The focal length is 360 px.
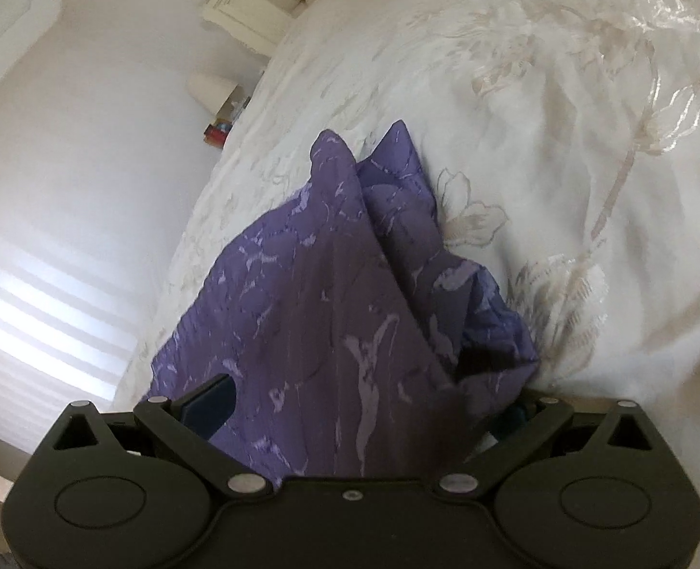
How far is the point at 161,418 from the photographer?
0.257ft

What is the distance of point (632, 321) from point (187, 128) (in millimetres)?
1965

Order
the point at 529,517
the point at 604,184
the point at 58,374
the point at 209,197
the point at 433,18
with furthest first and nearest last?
the point at 58,374 > the point at 209,197 > the point at 433,18 > the point at 604,184 > the point at 529,517

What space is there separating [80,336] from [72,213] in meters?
0.562

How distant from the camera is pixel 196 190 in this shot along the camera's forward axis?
1640 millimetres

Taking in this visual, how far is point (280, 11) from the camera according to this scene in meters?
1.061

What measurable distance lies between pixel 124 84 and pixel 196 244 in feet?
4.765

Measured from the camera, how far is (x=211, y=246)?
60.7 centimetres

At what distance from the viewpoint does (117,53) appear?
1346mm

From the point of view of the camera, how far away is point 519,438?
2.70 inches

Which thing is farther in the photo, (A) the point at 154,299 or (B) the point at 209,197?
(A) the point at 154,299

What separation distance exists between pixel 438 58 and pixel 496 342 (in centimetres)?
26.4

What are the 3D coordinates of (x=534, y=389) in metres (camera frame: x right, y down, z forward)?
(0.057, 0.032, 0.098)

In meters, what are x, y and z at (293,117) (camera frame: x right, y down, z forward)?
(-0.096, -0.284, 0.559)

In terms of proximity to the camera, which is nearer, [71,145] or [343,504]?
[343,504]

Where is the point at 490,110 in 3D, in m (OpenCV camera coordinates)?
(0.079, -0.099, 0.176)

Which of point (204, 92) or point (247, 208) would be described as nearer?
point (247, 208)

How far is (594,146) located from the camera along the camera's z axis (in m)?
0.111

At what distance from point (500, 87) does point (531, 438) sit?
19.1 cm

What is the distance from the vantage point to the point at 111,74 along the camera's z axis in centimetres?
134.4

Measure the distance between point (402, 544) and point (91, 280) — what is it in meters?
1.730

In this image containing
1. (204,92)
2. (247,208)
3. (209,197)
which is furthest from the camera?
(204,92)

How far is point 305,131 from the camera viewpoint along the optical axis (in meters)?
0.466
